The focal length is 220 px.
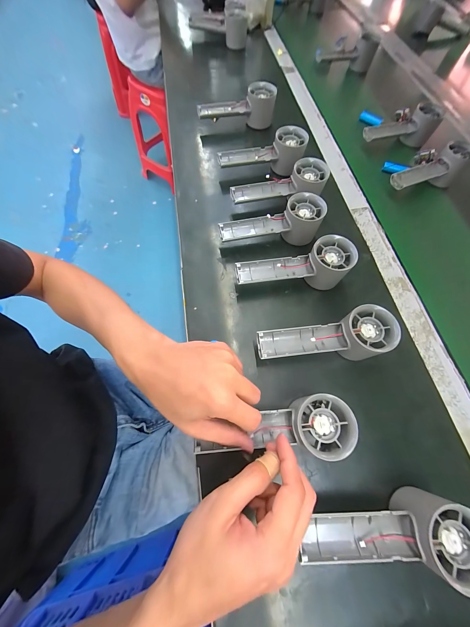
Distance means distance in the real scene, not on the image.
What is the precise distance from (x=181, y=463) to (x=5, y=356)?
0.272m

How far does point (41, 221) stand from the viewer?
50.53 inches

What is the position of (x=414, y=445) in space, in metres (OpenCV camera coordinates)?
(0.209, 0.152, 0.260)

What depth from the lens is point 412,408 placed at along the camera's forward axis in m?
0.274

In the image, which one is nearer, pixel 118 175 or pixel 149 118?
pixel 149 118

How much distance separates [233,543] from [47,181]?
1.783 m

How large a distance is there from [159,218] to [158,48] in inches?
23.86

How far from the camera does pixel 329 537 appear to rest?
0.206m

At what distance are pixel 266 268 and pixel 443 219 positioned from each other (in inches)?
17.87

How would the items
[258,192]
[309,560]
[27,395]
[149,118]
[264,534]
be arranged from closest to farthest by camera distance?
1. [264,534]
2. [309,560]
3. [27,395]
4. [258,192]
5. [149,118]

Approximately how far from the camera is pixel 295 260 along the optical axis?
1.063ft

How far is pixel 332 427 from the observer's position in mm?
226

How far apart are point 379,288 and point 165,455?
419mm

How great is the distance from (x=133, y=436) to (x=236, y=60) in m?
0.913

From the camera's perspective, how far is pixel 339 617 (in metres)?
0.203

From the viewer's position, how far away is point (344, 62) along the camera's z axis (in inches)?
23.48

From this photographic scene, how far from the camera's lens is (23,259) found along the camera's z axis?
26.1cm

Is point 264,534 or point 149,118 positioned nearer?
point 264,534

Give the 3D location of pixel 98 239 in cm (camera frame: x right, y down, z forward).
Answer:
(-72.9, -39.3, 119.5)

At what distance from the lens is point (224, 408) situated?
17.6 centimetres

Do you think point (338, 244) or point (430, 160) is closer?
point (338, 244)

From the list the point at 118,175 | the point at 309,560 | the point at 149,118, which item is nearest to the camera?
the point at 309,560

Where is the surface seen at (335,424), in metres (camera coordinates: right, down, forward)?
(0.100, 0.110, 0.222)
